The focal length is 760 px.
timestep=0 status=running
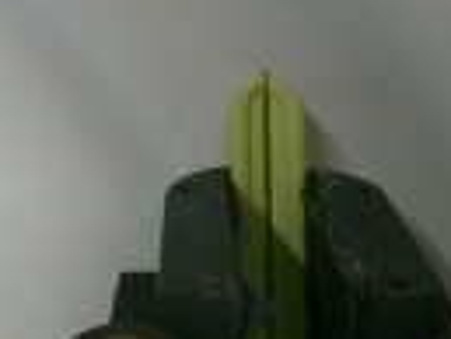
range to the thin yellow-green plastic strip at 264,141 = 9.2 cm
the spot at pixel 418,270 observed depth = 7.6 cm
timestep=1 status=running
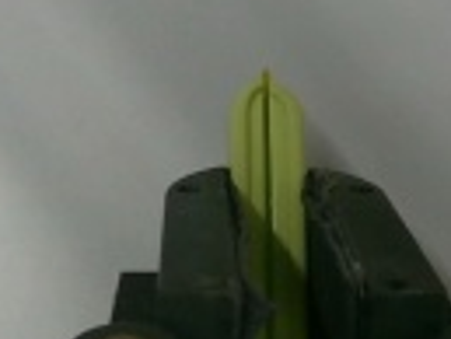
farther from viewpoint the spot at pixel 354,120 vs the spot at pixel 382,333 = the spot at pixel 354,120
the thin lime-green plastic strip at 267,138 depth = 9.1 cm
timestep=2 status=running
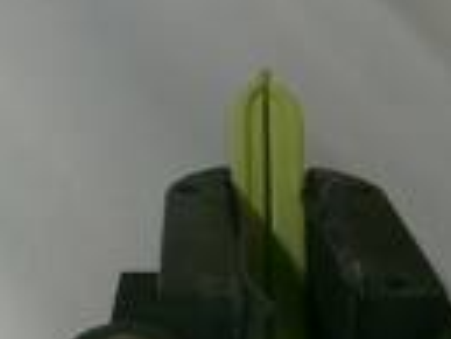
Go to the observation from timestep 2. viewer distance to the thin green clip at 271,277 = 9.0 cm
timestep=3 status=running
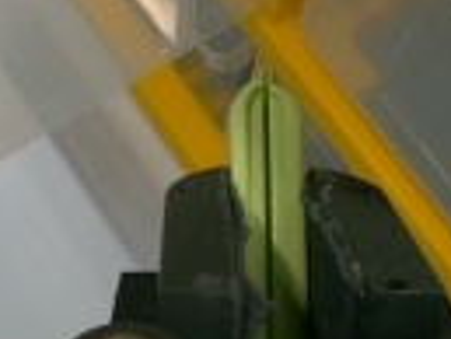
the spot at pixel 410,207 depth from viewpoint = 19.2 cm
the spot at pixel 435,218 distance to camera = 19.0 cm
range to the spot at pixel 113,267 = 29.9 cm
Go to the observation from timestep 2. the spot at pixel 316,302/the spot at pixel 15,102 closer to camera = the spot at pixel 316,302
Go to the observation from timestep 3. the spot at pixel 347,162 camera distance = 20.7 cm
